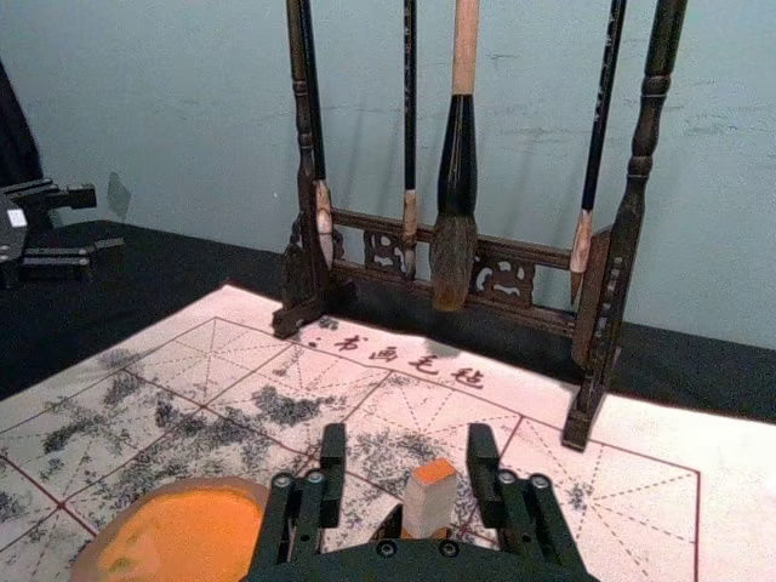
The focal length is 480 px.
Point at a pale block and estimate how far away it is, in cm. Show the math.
Location: (432, 497)
Opposite edges: (403, 496), (454, 500)
Size in pixels = sqrt((454 - 403)^2 + (500 - 496)^2) = 51 px
Physical size ≈ 2.0 cm
Distance = focal length * physical size / size in pixels = 480 * 2.0 / 51 = 18.8 cm
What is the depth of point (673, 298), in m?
0.399
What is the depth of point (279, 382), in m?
0.364
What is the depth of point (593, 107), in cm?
38.1
